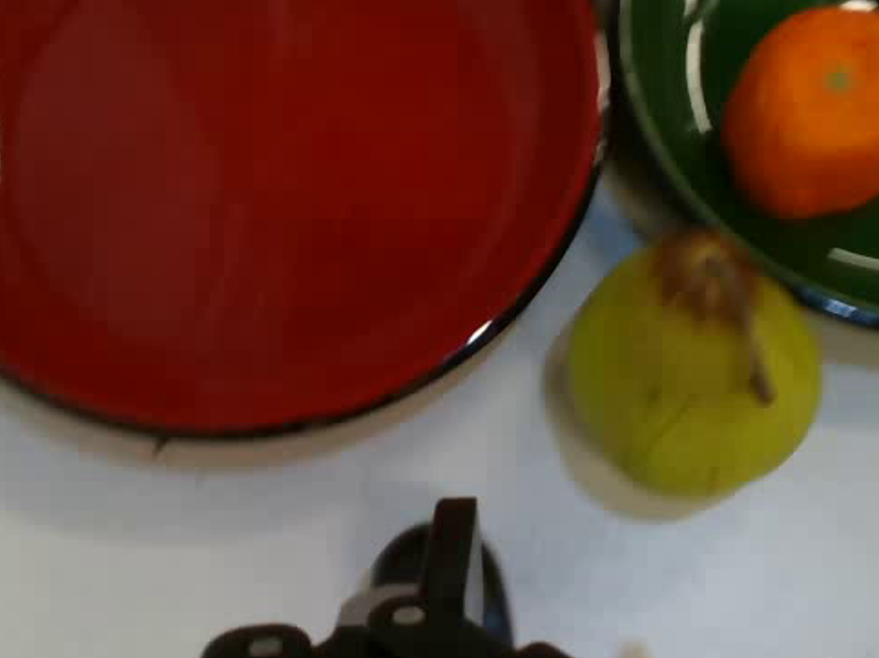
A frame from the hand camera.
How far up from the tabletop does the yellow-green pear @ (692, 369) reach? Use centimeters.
9.2 cm

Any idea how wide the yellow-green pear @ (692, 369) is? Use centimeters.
7.4 cm

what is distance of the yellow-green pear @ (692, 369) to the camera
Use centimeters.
30.2 cm

